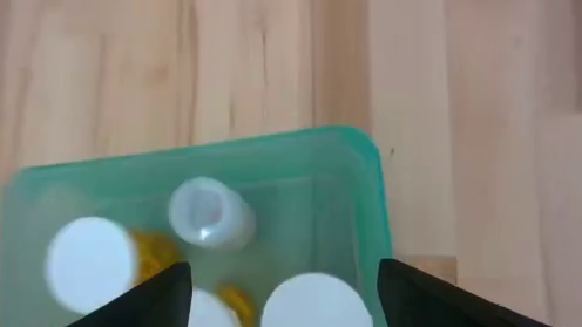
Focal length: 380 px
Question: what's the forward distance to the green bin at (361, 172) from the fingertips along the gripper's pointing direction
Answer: Roughly 12.1 cm.

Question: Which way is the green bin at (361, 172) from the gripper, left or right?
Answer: Right, no doubt.

